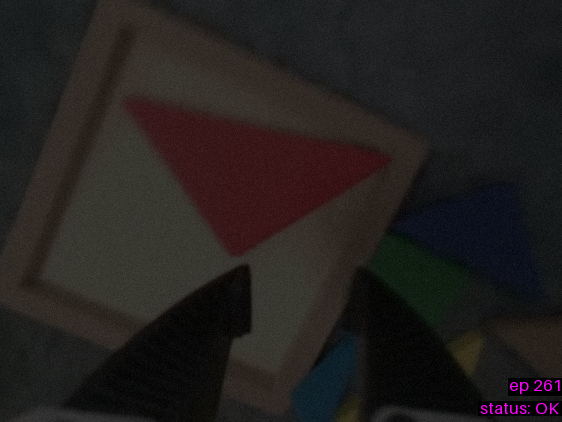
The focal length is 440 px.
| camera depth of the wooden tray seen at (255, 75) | 152 millimeters |
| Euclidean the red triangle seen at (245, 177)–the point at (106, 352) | 92 millimeters |
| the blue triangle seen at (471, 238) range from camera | 166 millimeters |
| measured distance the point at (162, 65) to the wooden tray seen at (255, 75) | 34 millimeters |
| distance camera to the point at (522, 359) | 186 millimeters |
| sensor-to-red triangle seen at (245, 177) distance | 157 millimeters |
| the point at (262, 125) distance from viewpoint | 160 millimeters |
